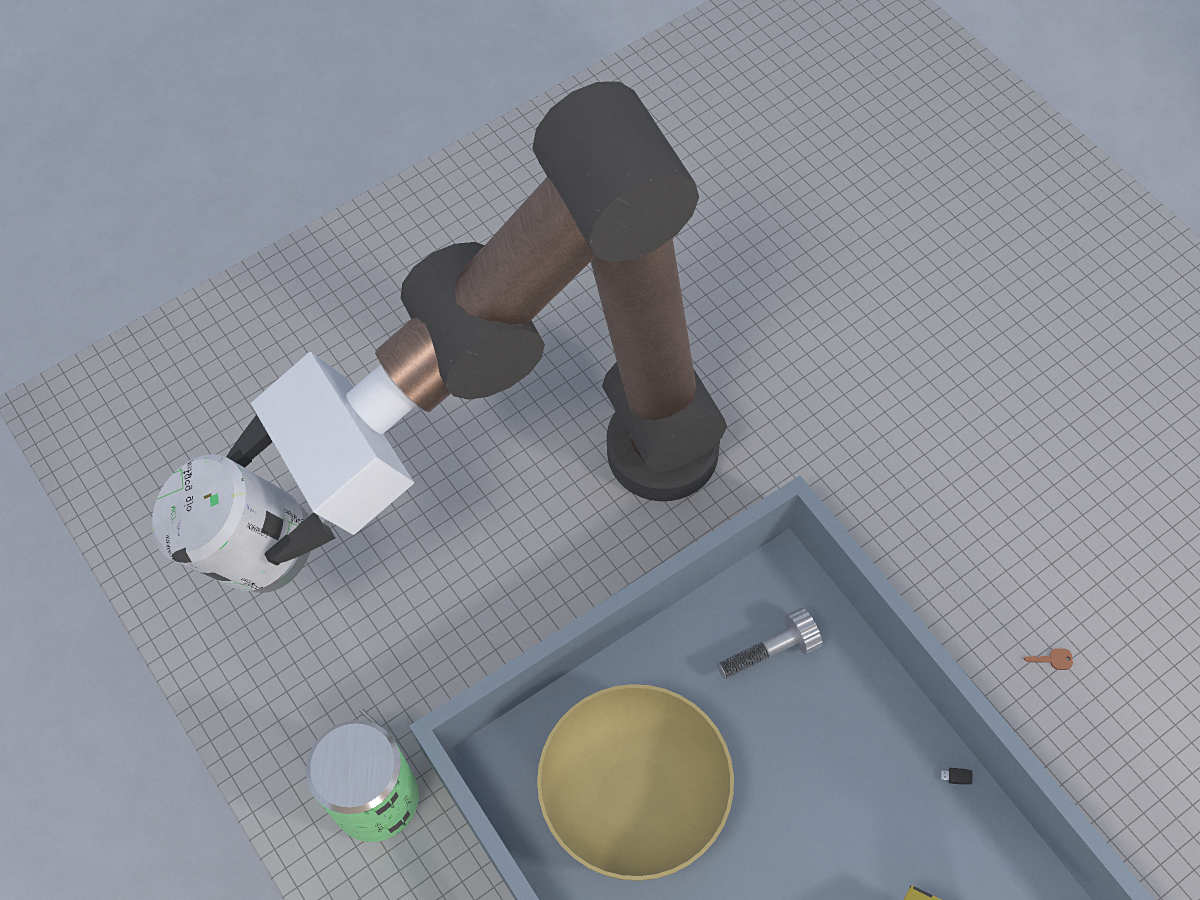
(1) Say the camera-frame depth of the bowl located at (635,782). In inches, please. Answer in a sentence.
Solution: The bowl located at (635,782) sits about 47.0 inches away.
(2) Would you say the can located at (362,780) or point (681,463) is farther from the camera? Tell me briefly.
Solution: Probably point (681,463).
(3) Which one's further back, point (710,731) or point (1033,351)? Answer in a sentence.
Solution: Point (1033,351) is further away.
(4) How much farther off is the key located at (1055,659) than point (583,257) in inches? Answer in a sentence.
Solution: It's 10.5 inches farther away.
